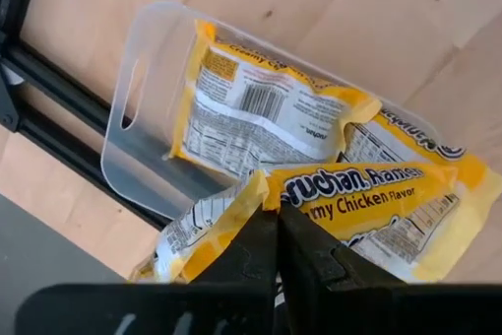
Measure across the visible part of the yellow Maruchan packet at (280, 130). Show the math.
Physical size ≈ 12.6 cm
Edges: (184, 87), (333, 154)
Apparent size = √((333 - 184)² + (154 - 87)²) = 163 px
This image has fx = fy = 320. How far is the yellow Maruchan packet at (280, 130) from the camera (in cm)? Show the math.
Distance from the camera = focal length · physical size / apparent size = 320 · 12.6 / 163 = 24.7 cm
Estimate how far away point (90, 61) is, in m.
0.284
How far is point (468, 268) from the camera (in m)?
0.294
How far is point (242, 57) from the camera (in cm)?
21.9
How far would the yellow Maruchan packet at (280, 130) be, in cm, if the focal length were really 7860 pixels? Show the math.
Distance from the camera = focal length · physical size / apparent size = 7860 · 12.6 / 163 = 607.6 cm
